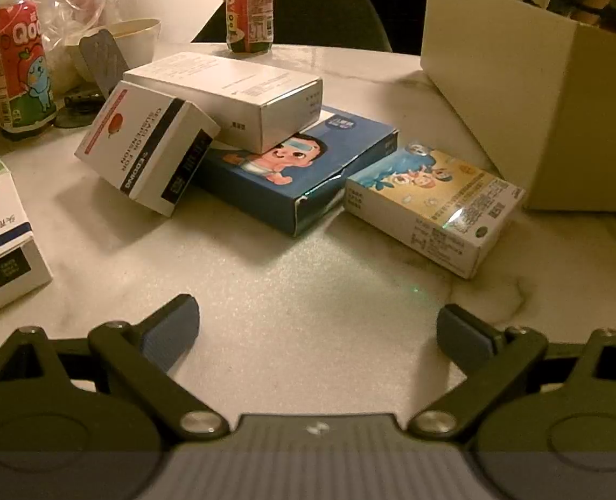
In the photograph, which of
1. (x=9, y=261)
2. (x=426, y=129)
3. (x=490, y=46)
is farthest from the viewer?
(x=426, y=129)

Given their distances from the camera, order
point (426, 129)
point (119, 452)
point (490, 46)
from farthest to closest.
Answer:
point (426, 129), point (490, 46), point (119, 452)

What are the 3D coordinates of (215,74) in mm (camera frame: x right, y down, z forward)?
(-59, -109, 230)

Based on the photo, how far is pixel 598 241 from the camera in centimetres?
19.2

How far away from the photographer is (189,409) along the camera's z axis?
0.217ft

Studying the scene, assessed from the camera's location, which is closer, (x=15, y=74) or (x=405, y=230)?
(x=405, y=230)

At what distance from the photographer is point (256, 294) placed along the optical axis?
16.8 centimetres

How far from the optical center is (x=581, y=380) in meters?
0.06

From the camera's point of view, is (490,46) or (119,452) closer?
(119,452)

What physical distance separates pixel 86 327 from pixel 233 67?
0.603ft

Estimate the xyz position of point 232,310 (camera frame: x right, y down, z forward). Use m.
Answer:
(-0.031, 0.025, 0.161)

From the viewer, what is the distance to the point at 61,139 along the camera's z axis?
11.02 inches

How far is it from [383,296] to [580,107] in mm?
141

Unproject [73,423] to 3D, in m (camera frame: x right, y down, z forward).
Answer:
(-0.039, 0.030, 0.055)

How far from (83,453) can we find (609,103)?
0.25 m

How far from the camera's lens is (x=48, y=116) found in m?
0.28

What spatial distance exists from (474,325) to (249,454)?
8.5cm

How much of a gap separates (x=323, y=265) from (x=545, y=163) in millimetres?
131

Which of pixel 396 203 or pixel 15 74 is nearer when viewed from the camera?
pixel 396 203

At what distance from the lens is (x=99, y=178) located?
0.770 feet

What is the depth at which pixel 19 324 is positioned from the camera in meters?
0.14

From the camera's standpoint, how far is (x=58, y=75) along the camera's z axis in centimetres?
32.5

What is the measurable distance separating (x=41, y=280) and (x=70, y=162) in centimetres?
12.8
